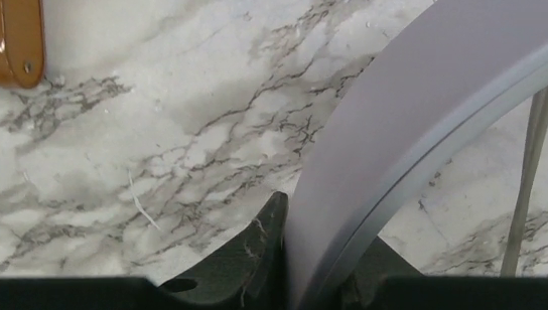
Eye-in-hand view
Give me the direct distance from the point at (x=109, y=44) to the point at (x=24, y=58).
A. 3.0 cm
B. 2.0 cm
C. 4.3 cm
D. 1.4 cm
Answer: C. 4.3 cm
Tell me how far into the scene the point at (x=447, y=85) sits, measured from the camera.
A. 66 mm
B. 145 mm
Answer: A. 66 mm
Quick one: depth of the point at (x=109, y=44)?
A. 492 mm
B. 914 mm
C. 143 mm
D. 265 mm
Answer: D. 265 mm
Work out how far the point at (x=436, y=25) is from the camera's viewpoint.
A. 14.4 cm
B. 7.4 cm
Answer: B. 7.4 cm
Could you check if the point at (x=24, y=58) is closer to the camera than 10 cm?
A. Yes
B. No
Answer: B. No
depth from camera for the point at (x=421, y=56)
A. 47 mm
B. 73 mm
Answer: B. 73 mm
